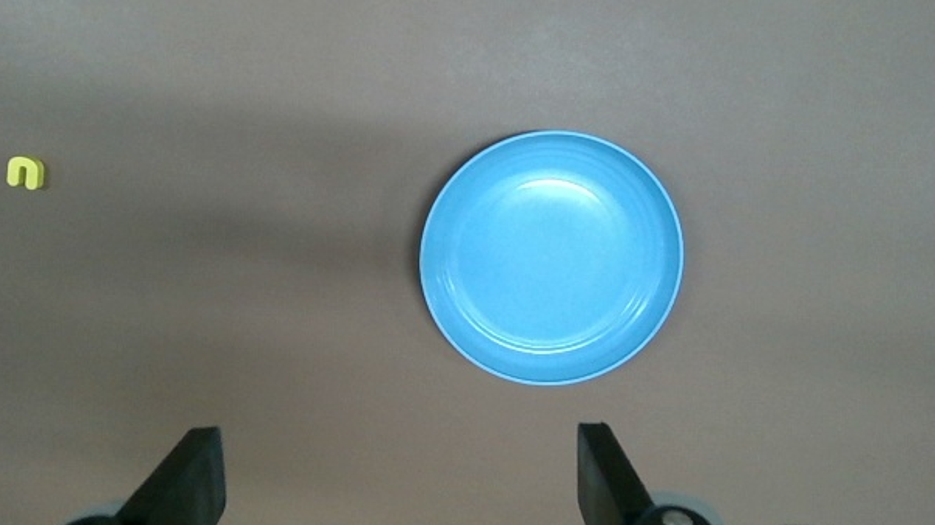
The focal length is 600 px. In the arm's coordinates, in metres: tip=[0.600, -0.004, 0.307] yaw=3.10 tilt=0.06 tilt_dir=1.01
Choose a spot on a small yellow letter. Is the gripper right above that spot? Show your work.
Small yellow letter: pixel (25, 171)
Where the gripper would land: (436, 226)
Gap right in the picture ~ -0.321 m
Gap up in the picture ~ 0.044 m
Picture right, in the arm's axes = (cos(yaw), sin(yaw)) = (cos(3.10), sin(3.10)) = (-0.999, 0.042)
Picture up, in the arm's axes = (-sin(yaw), cos(yaw)) = (-0.042, -0.999)
Move = gap right * picture right + gap up * picture up = -0.321 * (-0.999, 0.042) + 0.044 * (-0.042, -0.999) = (0.319, -0.057) m
Goal = tip + move = (0.600, -0.004) + (0.319, -0.057) = (0.919, -0.061) m
Length of the move = sqrt(0.319**2 + (-0.057)**2) = 0.324 m
Lined up (within 0.02 m)? 0.324 >= 0.02, so no
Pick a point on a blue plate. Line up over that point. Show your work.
Blue plate: pixel (553, 241)
Where the gripper would land: (436, 226)
Gap right in the picture ~ 0.091 m
Gap up in the picture ~ -0.015 m
Picture right, in the arm's axes = (cos(yaw), sin(yaw)) = (cos(3.10), sin(3.10)) = (-0.999, 0.042)
Picture up, in the arm's axes = (-sin(yaw), cos(yaw)) = (-0.042, -0.999)
Move = gap right * picture right + gap up * picture up = 0.091 * (-0.999, 0.042) + (-0.015) * (-0.042, -0.999) = (-0.090, 0.019) m
Goal = tip + move = (0.600, -0.004) + (-0.090, 0.019) = (0.510, 0.015) m
Length of the move = sqrt((-0.090)**2 + 0.019**2) = 0.092 m
Lined up before the move (within 0.02 m)? 0.092 >= 0.02, so no
